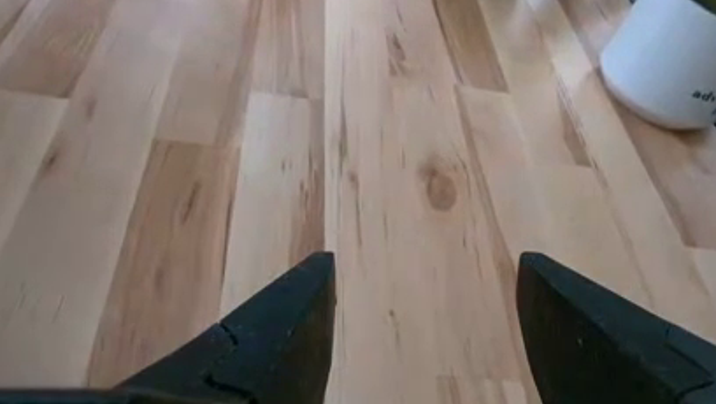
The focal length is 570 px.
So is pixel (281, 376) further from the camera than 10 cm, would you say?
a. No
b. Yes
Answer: a
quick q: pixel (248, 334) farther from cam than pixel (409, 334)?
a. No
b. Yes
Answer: a
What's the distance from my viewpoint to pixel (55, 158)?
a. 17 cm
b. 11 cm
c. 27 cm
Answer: c
